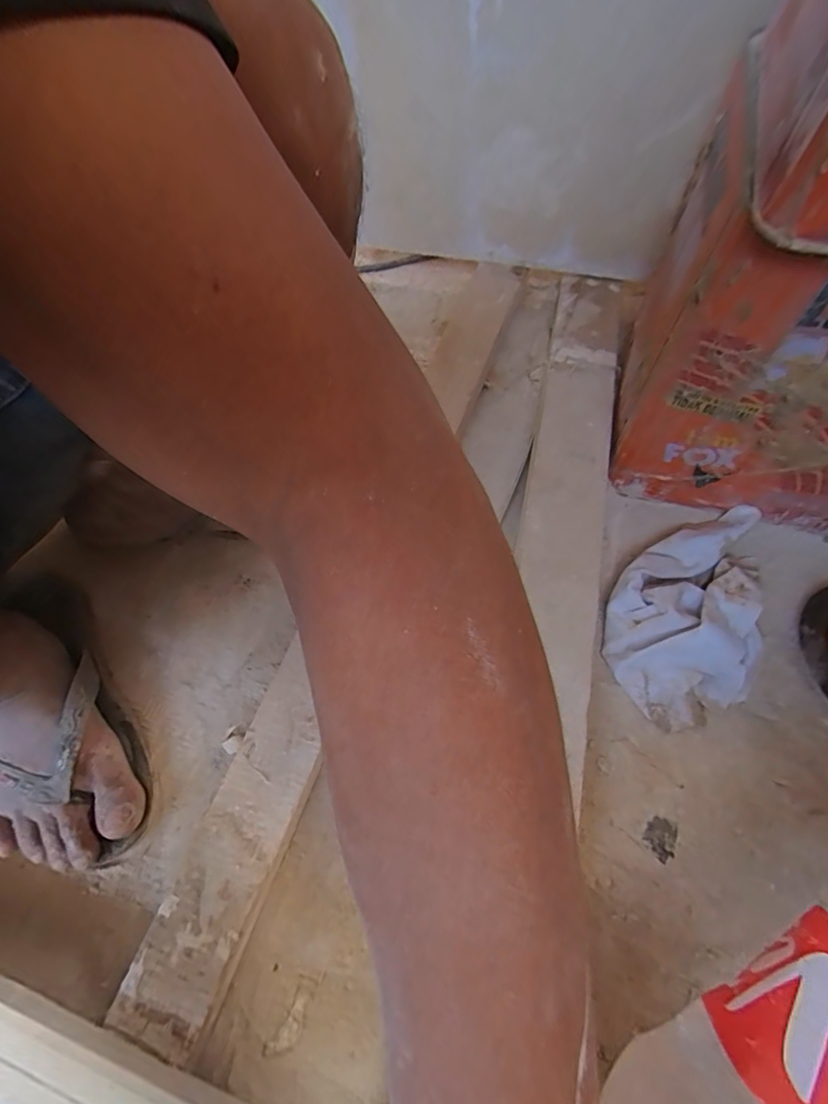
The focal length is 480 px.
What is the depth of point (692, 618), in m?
0.381
